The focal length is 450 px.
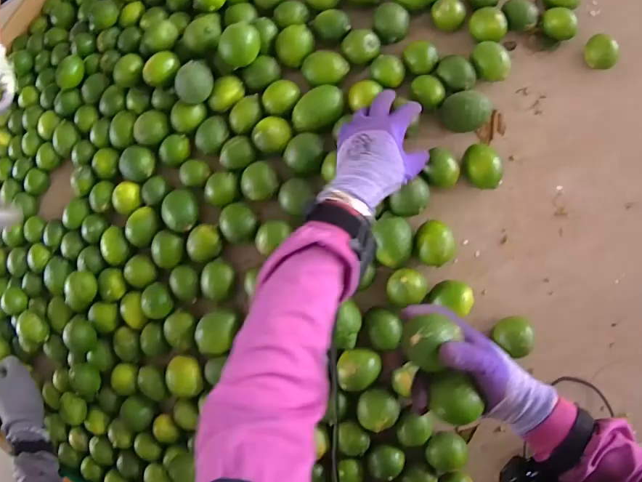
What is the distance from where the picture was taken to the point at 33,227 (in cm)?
65.9

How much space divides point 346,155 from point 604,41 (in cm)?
40.6

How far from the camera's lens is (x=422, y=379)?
405mm

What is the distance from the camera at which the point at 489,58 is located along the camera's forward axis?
0.51 m

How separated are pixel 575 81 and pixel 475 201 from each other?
23.9 cm

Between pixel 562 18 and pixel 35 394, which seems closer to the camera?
pixel 562 18

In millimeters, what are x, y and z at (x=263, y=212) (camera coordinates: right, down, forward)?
(-78, -38, 597)

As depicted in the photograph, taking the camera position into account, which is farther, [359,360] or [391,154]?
[359,360]

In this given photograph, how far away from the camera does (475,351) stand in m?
0.35

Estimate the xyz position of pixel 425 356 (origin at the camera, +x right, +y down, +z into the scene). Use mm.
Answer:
(87, 98, 361)

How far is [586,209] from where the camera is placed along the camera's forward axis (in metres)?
0.52

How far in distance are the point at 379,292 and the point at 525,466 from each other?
27.1 cm

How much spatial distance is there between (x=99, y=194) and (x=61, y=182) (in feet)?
0.50

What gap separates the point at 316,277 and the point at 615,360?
0.44 m

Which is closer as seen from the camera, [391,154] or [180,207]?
[391,154]

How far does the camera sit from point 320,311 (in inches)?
15.15

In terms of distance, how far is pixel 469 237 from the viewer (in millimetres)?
551

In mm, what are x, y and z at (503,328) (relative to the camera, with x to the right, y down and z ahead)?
(222, 110, 507)

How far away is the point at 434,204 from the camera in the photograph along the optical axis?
1.834 feet

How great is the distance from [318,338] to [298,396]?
0.179 feet

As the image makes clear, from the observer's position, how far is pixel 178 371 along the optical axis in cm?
56.9
